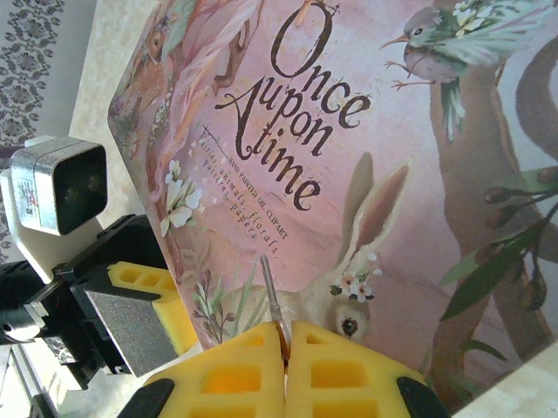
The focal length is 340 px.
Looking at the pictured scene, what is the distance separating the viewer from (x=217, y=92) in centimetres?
14.8

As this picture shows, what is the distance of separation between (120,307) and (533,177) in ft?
0.54

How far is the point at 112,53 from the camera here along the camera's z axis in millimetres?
504

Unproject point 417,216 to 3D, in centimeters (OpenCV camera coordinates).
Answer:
(3.3, 0.1, 8.2)

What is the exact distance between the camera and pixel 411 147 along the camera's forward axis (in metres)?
0.09

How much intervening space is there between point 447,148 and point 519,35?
0.087ft

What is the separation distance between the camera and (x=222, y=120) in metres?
0.14

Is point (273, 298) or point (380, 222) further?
point (273, 298)

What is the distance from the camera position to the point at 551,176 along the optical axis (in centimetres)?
6.5

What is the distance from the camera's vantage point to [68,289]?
17.9cm

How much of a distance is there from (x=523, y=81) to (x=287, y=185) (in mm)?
66

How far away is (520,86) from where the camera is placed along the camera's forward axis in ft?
0.23

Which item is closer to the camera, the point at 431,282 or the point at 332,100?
the point at 431,282

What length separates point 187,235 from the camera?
14.7cm

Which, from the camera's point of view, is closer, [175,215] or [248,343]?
[248,343]

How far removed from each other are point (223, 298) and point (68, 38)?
731mm

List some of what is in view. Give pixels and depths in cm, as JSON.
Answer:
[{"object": "white sticker", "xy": [29, 198], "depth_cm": 16.2}, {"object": "flat pink illustrated tin box", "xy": [375, 157], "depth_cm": 9.2}]

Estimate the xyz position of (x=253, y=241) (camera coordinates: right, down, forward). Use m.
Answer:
(-0.009, 0.010, 0.119)
